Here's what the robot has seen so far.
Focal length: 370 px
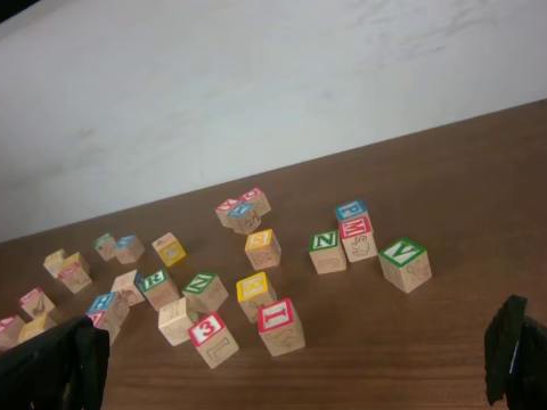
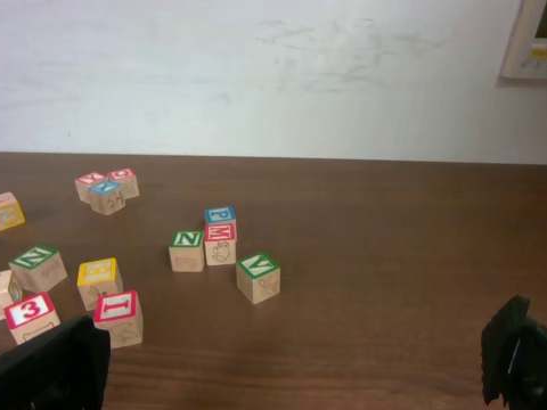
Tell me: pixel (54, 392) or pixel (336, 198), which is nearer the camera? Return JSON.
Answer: {"estimate": "pixel (54, 392)"}
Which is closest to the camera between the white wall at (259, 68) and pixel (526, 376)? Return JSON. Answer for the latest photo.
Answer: {"estimate": "pixel (526, 376)"}
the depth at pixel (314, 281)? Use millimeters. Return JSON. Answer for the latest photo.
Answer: {"estimate_mm": 364}
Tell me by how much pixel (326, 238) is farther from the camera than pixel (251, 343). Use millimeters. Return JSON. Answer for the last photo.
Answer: {"estimate_mm": 127}
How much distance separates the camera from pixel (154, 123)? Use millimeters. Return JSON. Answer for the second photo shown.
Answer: {"estimate_mm": 606}
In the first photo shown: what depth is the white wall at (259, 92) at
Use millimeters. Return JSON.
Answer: {"estimate_mm": 593}
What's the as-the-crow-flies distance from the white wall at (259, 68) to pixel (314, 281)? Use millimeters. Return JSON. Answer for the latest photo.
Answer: {"estimate_mm": 346}
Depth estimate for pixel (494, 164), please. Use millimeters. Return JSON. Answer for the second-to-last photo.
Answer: {"estimate_mm": 428}
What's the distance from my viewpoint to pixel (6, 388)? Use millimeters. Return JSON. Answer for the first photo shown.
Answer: {"estimate_mm": 62}
